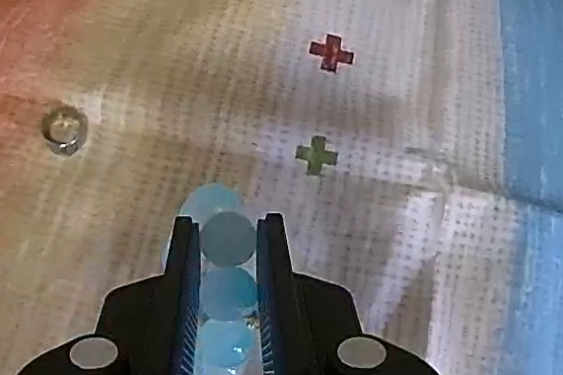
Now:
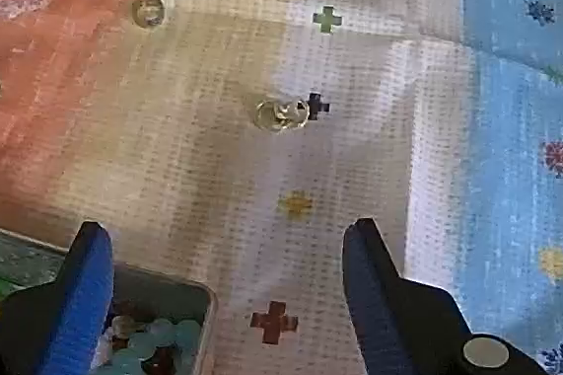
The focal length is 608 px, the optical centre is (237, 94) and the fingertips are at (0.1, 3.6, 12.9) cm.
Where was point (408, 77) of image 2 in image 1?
[426, 249]
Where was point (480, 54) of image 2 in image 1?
[527, 212]
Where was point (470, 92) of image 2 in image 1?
[510, 274]
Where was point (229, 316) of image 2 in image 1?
out of view
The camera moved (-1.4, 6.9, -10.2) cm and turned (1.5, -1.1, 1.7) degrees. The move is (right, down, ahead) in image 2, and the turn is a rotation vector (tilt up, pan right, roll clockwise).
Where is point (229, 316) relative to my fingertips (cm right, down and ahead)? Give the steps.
In image 1: out of view, so can't triangulate
Estimated depth: about 24.0 cm
Right of the camera: about -0.3 cm
Down from the camera: about 9.2 cm
Offset = (right, down, depth) - fingertips = (-0.3, 9.2, 24.0) - (0.1, 3.6, 12.9) = (-0.4, 5.6, 11.1) cm
Between the fingers? no
